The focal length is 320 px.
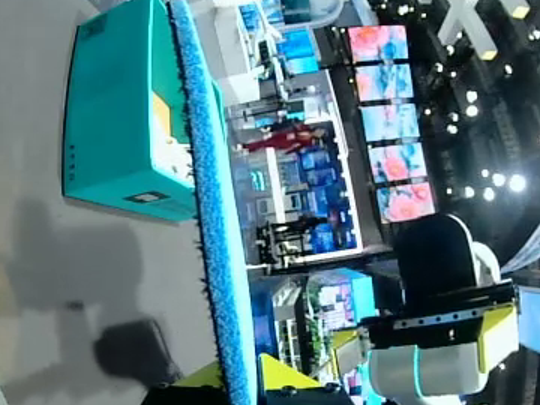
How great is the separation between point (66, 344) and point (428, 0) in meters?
8.134

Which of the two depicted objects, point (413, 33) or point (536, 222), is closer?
point (536, 222)

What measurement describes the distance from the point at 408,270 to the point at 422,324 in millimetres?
48

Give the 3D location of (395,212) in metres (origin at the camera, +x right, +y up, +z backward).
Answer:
(2.698, -0.162, -6.493)

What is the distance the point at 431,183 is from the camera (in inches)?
254.03

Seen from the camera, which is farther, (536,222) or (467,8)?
(467,8)

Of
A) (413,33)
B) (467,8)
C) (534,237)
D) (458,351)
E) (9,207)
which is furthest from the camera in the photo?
(413,33)

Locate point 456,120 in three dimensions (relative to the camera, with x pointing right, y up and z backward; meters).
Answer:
(4.048, 1.895, -5.932)

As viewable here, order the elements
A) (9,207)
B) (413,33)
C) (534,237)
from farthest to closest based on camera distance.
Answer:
(413,33)
(534,237)
(9,207)

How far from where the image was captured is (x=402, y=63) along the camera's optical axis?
6.534 metres

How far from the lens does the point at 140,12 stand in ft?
1.209

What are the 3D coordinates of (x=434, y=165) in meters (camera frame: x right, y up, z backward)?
(3.687, 0.914, -6.474)

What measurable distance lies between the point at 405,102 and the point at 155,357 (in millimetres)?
7403

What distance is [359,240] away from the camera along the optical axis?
6513 millimetres

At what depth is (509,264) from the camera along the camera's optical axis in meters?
4.228

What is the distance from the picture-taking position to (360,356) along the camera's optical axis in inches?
7.69

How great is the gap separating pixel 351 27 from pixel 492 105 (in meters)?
3.632

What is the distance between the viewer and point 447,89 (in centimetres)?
605.4

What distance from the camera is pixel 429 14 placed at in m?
5.738

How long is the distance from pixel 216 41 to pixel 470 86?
4.960m

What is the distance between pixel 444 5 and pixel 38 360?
7.794 m

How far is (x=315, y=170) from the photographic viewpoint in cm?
667.2

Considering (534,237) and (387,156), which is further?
(387,156)
